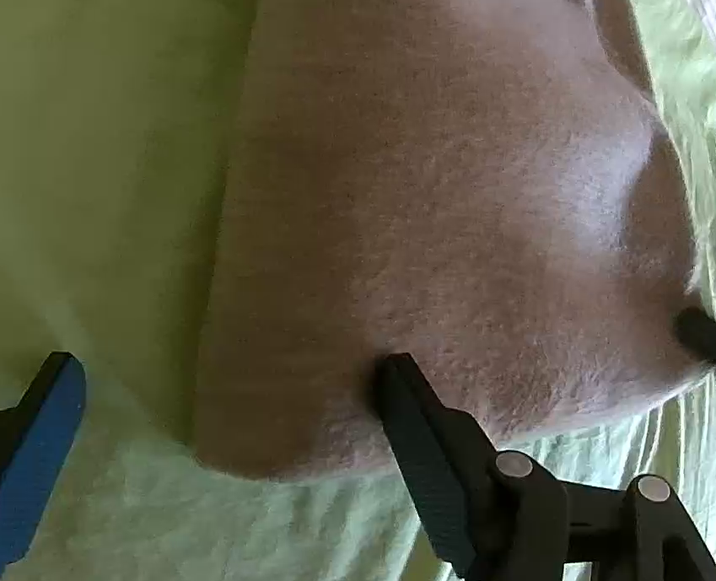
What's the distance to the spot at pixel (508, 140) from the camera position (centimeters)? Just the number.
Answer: 14.9
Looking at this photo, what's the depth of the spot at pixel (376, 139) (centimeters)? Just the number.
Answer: 12.7
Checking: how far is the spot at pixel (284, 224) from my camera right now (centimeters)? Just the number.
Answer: 12.3
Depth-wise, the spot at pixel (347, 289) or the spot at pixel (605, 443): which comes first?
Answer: spot at pixel (347, 289)
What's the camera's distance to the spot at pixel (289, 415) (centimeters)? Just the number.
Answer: 12.1
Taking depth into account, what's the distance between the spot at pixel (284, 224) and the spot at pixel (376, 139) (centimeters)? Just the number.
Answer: 3.2
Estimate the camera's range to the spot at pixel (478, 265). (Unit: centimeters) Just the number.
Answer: 14.5
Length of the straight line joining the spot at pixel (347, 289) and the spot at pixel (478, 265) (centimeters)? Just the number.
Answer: 4.3
